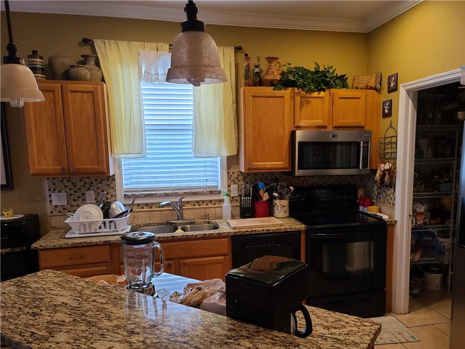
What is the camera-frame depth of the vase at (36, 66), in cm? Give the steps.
Edge pixels: (33, 49), (40, 79)
True span parallel to the image plane: about 25.0 cm
Apparent span = sqrt((40 - 33)^2 + (79 - 49)^2) = 31 px
Focal length: about 370 px
Depth = focal length * true span / apparent span = 370 * 25.0 / 31 = 298.4 cm
